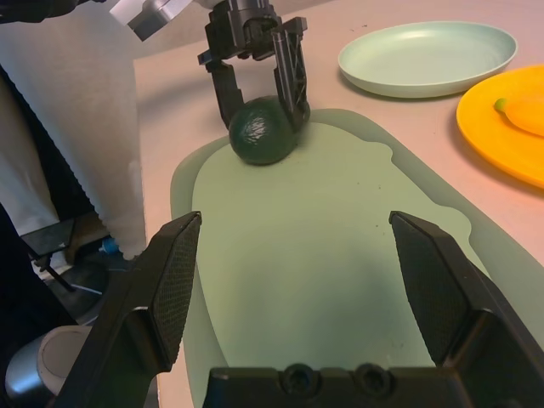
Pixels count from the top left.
Question: Depth to the spot at pixel (x=146, y=363), please. Answer in centimetres.
Answer: 8.6

Question: How far from the camera would you say the spot at pixel (x=88, y=112) is, in centimetres?
Answer: 98.0

Question: Of the two, the spot at pixel (x=267, y=229) and the spot at pixel (x=511, y=59), which is closest to the camera?
Answer: spot at pixel (x=267, y=229)

